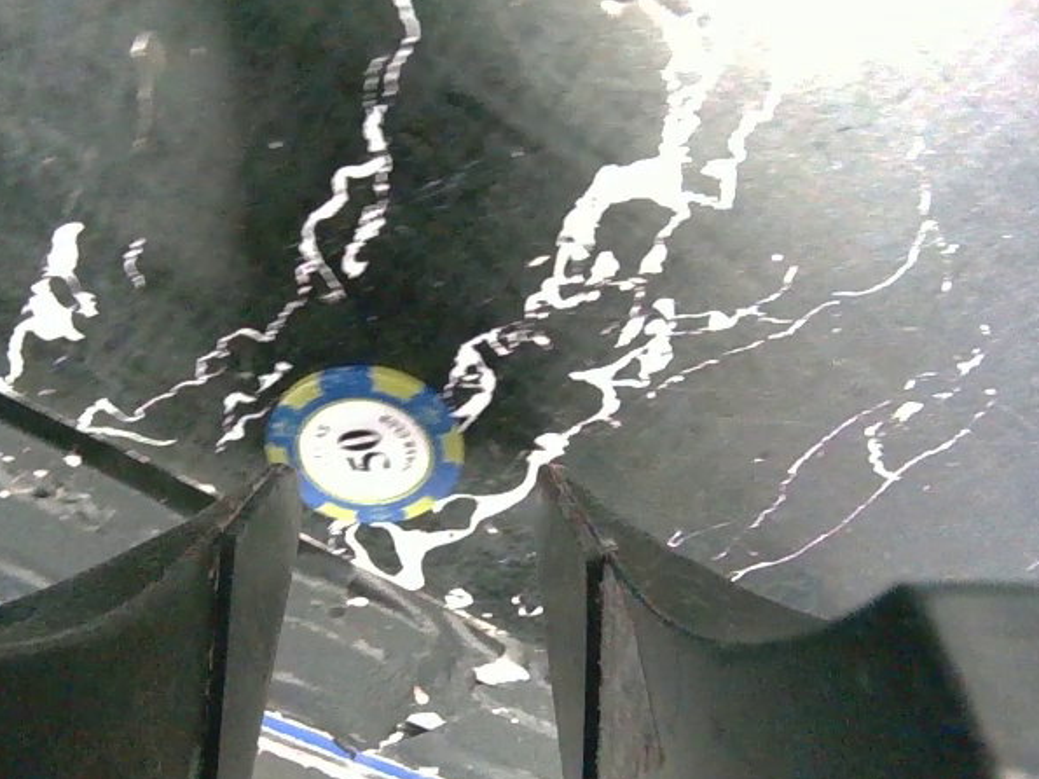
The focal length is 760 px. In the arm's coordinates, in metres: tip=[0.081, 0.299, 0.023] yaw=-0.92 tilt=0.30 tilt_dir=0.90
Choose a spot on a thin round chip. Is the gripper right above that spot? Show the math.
Thin round chip: at (360, 428)
Going straight down, the gripper lands at: (417, 450)
Offset right in the picture ~ -0.012 m
Offset up in the picture ~ 0.005 m
Picture right, in the arm's axes = (cos(yaw), sin(yaw)) = (cos(-0.92), sin(-0.92)) = (0.606, -0.796)
Picture up, in the arm's axes = (-sin(yaw), cos(yaw)) = (0.796, 0.606)
Move = offset right * picture right + offset up * picture up = -0.012 * (0.606, -0.796) + 0.005 * (0.796, 0.606) = (-0.003, 0.013) m
New position = tip + move = (0.081, 0.299) + (-0.003, 0.013) = (0.078, 0.312) m
Distance to move = sqrt((-0.003)**2 + 0.013**2) = 0.013 m
Lined up (within 0.02 m)? 0.013 < 0.02, so yes
